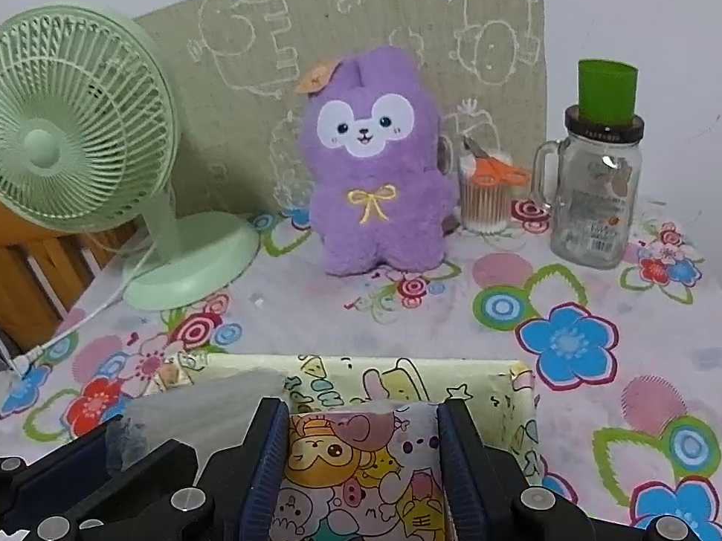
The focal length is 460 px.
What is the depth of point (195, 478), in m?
0.13
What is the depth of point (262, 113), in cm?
49.3
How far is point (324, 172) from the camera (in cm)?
41.5
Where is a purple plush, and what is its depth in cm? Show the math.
Location: (384, 201)
Edges: (312, 172), (436, 154)
Apparent span = √((436 - 312)² + (172 - 154)²) = 125 px
True span ≈ 11.8 cm
Distance = focal length · true span / apparent span = 460 · 11.8 / 125 = 43.4 cm
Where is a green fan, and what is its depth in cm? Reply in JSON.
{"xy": [69, 114], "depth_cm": 27.6}
